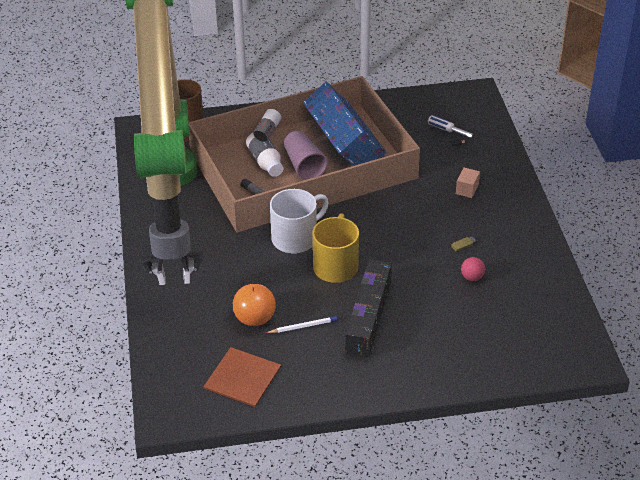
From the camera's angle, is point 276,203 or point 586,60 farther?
point 586,60

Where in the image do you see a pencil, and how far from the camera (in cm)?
[304,325], 212.0 cm

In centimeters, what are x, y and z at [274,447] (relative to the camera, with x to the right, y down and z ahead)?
(-10.3, 47.0, 279.2)

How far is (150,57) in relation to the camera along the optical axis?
1.951 metres

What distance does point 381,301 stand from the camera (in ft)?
6.943

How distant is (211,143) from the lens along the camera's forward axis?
247.9 cm

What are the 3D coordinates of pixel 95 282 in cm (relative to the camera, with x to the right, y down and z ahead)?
(-57.9, 11.0, 318.2)

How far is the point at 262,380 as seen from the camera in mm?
2035

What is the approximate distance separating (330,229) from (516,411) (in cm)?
87.8

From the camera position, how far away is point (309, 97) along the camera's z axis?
2.467 metres

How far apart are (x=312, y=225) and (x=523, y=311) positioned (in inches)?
16.06

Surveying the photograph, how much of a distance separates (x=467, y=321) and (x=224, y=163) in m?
0.618

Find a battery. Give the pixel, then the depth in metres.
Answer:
[267, 125], 2.405 metres

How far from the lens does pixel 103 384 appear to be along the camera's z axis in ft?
9.619

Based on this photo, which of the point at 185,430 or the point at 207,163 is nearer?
the point at 185,430

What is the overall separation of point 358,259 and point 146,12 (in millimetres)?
585

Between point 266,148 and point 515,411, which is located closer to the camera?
point 266,148

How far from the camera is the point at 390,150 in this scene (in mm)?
2471

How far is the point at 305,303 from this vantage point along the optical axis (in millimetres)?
2168
